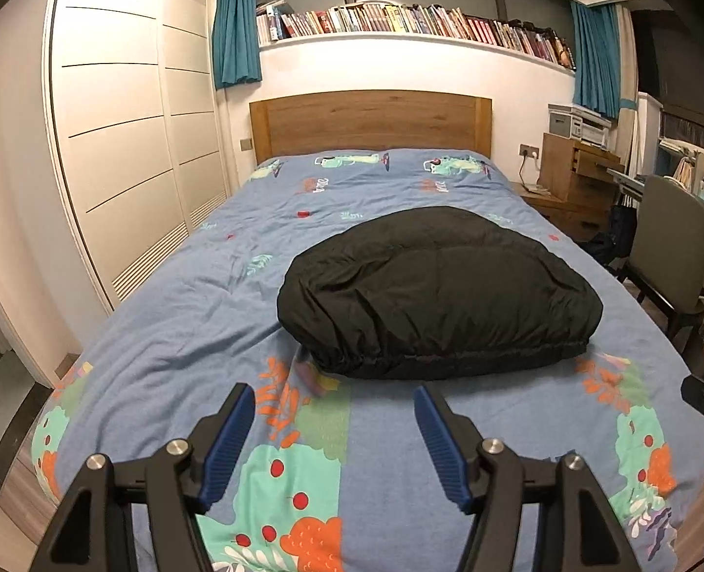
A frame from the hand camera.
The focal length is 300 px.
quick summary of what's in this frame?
A bedroom with a puffy black fabric item lying on a bed with patterned blue bedding, two gripper jaws in the foreground, and a chair and drawers off to the right.
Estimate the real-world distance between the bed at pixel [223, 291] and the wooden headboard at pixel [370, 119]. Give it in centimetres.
about 156.1 cm
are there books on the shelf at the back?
Yes, a long row of them
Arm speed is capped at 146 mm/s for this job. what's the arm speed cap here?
146 mm/s
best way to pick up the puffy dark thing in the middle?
Pinch a fold of the fabric and lift slowly
